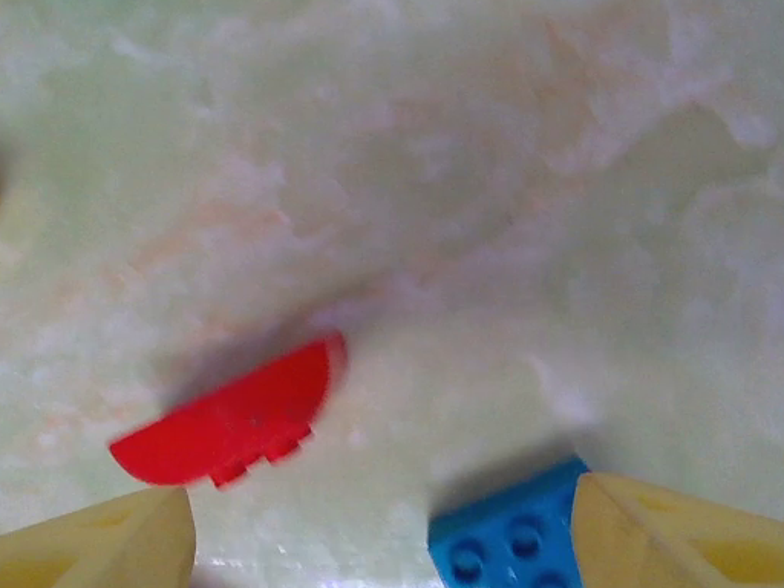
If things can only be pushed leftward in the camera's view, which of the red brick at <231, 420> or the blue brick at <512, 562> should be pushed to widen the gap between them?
the red brick
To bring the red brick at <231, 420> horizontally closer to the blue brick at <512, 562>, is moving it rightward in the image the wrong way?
no
